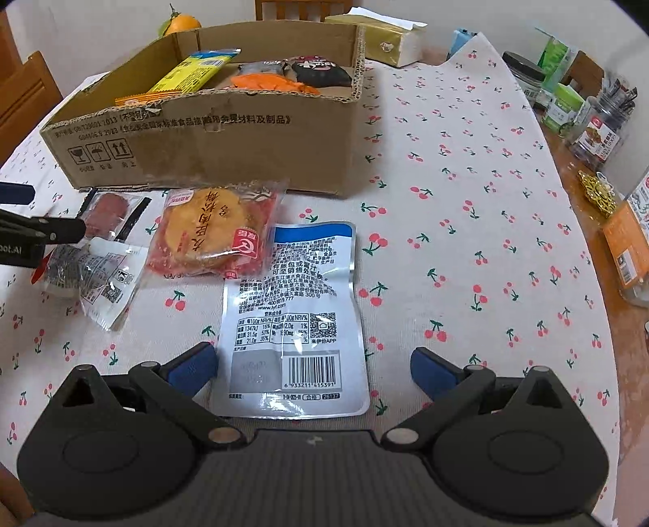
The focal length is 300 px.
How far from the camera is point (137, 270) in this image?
0.563ft

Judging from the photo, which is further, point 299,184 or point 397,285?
point 299,184

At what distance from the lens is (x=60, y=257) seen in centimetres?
15.4

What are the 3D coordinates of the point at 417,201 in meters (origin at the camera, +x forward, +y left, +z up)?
(0.205, -0.075, 0.056)

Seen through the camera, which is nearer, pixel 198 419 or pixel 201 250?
pixel 198 419

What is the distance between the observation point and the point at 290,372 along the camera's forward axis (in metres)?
0.14

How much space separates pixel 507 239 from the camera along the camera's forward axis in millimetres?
192

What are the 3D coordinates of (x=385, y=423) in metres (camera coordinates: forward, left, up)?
(0.133, -0.035, -0.071)

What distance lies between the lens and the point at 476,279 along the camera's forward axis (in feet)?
0.57

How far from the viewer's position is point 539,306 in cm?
16.5

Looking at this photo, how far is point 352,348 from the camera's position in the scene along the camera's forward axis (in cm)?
14.8

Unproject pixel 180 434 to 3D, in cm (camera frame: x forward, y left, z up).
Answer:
(5.3, 2.8, -3.3)

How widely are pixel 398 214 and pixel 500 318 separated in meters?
0.10

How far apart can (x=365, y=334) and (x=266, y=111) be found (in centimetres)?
13.2

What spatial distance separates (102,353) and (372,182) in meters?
0.22

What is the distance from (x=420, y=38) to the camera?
1.075ft

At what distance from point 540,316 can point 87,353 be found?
0.30 m

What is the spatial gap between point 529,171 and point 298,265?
0.859 feet

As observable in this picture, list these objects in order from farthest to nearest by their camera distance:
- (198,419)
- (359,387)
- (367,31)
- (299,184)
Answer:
(367,31) → (299,184) → (359,387) → (198,419)

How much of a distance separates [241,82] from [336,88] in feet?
0.33

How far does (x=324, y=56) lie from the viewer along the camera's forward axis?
30.2 cm

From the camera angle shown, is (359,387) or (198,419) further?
(359,387)

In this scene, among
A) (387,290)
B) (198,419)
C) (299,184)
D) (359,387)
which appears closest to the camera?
(198,419)
